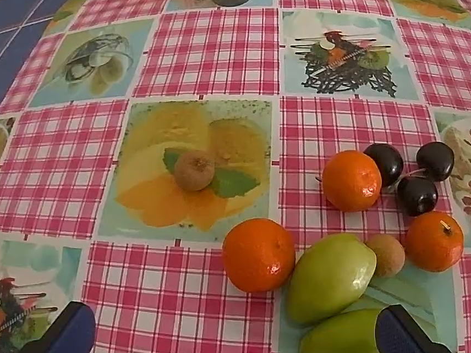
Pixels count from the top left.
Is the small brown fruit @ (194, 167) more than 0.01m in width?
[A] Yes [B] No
A
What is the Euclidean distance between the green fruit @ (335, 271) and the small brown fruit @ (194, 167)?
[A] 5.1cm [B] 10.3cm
B
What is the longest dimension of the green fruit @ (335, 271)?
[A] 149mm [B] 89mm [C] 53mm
C
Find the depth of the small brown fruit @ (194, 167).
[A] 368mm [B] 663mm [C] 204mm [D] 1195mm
C
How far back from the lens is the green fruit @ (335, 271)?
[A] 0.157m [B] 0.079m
A
